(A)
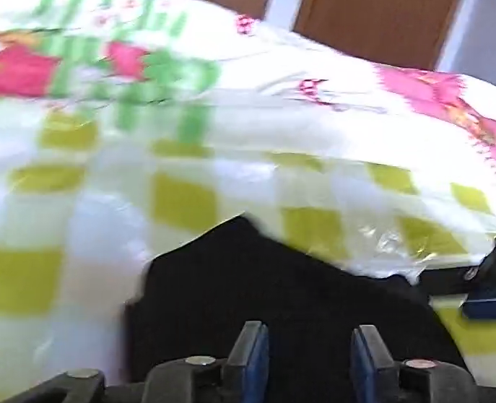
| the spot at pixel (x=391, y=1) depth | 272.4 centimeters |
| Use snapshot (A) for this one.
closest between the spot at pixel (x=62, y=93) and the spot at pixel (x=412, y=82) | the spot at pixel (x=62, y=93) |
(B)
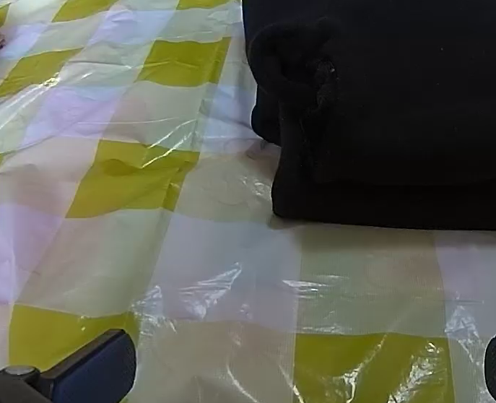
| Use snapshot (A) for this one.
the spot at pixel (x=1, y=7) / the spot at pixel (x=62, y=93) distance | 38.0 centimeters |
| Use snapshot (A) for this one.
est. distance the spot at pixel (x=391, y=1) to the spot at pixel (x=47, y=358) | 286.4 centimeters |
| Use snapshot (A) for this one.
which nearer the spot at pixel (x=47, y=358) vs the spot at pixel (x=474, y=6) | the spot at pixel (x=47, y=358) |
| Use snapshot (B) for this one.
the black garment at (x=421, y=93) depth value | 20.7 centimeters |
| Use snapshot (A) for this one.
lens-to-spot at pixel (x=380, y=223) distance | 47.3 centimeters |
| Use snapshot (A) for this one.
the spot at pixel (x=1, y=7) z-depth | 76.7 centimeters |
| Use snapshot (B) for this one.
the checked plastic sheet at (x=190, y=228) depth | 22.5 centimeters |
